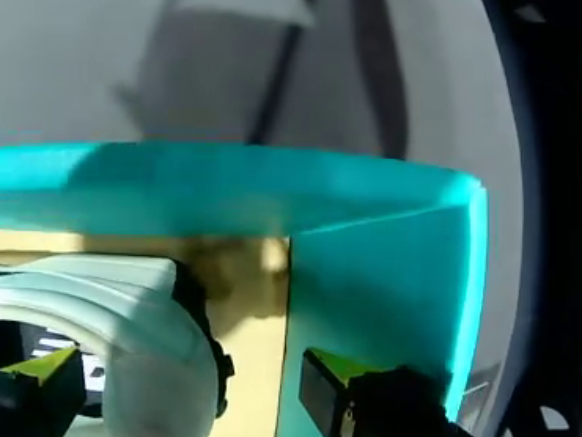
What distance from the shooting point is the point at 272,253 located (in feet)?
0.646

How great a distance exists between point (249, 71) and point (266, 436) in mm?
247

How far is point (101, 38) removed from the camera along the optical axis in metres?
0.169

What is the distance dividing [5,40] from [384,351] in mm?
286

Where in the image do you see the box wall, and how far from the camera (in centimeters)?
(384, 266), 11.2 centimeters

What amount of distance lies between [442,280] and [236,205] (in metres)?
0.059

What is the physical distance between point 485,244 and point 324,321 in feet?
0.307

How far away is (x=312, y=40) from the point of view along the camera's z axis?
8.63 inches

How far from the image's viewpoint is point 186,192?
0.059 meters

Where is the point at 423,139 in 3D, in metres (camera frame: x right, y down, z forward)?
(0.110, -0.063, 0.251)

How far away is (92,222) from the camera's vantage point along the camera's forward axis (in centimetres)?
11.3

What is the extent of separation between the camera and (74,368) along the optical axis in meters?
0.077

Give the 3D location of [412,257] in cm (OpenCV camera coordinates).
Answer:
(3.8, 1.1, 9.7)

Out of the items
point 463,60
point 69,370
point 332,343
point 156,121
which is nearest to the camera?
point 69,370

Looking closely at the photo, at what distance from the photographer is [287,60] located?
21.2 cm

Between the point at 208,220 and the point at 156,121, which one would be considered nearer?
the point at 208,220

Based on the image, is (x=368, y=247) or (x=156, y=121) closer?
(x=368, y=247)

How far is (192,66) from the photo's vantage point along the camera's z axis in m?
0.190
